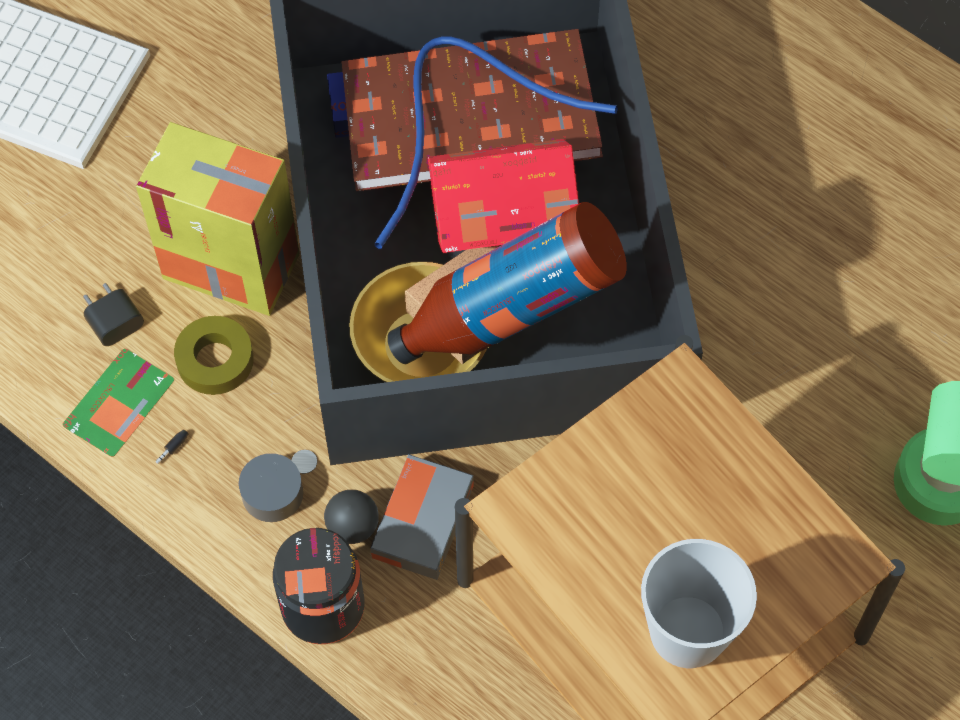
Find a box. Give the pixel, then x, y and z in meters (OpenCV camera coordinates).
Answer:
(421, 517), at (-0.047, 0.126, 1.676)

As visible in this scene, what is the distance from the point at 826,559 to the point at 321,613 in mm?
380

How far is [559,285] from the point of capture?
1580mm

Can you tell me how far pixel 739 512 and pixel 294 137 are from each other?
0.488m

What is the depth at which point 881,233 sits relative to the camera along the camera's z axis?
181.6 cm

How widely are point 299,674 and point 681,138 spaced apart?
0.853 metres

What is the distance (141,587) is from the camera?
7.967ft

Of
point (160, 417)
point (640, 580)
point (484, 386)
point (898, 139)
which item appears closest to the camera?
point (640, 580)

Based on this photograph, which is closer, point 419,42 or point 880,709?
point 880,709

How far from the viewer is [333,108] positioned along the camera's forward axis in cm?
182.5

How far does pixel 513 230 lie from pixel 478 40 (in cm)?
27.9

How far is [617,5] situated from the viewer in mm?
1777

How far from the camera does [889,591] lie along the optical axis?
1541 mm

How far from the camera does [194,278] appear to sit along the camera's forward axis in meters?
1.772

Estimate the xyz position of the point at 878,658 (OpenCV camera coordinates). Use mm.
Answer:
(313, 235, 1648)

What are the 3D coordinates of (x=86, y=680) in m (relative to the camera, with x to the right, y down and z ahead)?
(-0.446, 0.364, 2.379)

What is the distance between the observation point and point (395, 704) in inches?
64.29

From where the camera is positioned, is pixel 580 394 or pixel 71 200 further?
pixel 71 200
